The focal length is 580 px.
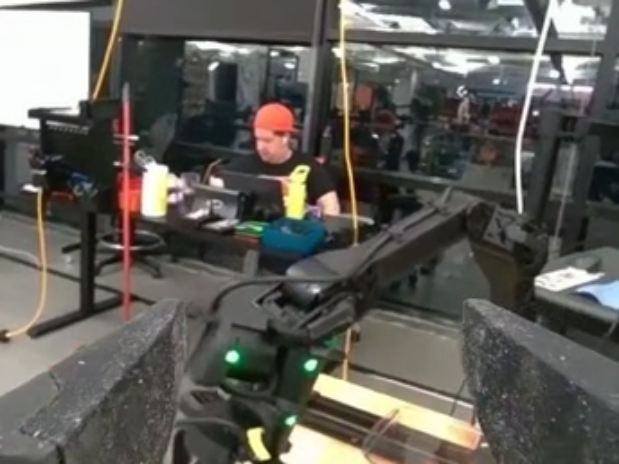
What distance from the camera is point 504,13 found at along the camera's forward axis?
3243 mm

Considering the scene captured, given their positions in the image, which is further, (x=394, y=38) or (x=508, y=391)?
(x=394, y=38)

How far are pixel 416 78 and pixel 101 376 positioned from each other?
356.8 cm

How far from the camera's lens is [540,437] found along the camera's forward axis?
0.270ft

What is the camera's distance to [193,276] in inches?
150.74

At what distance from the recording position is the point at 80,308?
3.09m

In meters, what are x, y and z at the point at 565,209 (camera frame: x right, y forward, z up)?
(1.301, 3.068, 0.116)

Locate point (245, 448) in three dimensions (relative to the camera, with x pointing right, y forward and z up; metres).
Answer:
(-0.057, 0.515, -0.191)

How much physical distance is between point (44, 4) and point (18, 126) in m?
0.90

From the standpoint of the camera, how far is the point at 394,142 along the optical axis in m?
3.56

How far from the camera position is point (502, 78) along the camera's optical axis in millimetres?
3339

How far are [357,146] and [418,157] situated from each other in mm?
373

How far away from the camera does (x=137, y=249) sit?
3.80 m

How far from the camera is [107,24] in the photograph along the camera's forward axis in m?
3.56

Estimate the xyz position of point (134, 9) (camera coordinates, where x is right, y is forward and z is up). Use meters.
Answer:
(-1.125, 3.615, 1.422)

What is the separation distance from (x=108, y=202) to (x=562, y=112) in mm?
1853

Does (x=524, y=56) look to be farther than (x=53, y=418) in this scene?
Yes

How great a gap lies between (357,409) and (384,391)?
6.329ft

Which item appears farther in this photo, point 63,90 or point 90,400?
point 63,90

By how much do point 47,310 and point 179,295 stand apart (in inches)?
30.23

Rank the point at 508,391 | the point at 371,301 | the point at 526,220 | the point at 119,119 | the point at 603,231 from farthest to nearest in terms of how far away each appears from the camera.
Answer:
the point at 603,231 > the point at 119,119 > the point at 526,220 > the point at 371,301 > the point at 508,391

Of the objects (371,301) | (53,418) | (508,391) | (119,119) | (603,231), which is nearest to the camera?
(53,418)

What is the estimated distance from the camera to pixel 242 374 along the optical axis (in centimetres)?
51.3
